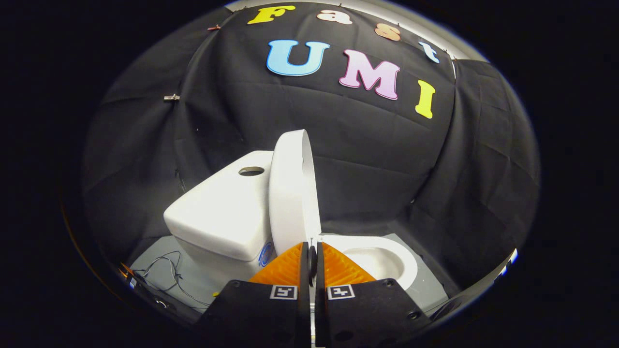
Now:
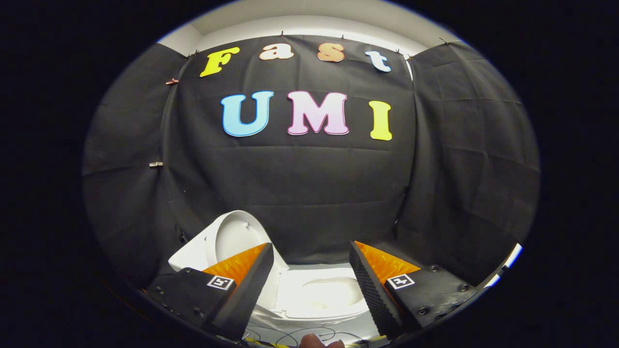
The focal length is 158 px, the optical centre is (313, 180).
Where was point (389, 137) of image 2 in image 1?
[429, 116]
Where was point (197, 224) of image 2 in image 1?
[203, 170]
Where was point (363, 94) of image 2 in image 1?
[414, 73]
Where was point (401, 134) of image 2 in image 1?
[439, 117]
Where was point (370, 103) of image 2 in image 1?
[419, 82]
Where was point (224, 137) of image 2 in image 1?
[265, 73]
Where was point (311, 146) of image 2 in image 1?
[359, 100]
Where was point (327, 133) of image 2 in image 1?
[377, 93]
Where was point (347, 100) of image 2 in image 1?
[400, 72]
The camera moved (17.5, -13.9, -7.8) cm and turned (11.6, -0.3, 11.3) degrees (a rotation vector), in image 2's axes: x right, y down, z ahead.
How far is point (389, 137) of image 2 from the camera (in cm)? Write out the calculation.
In image 1: (429, 116)
Lens distortion: too large to triangulate
Depth ≈ 91.3 cm
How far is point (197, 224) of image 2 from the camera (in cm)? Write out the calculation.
In image 1: (203, 170)
Lens distortion: too large to triangulate
Depth ≈ 87.5 cm
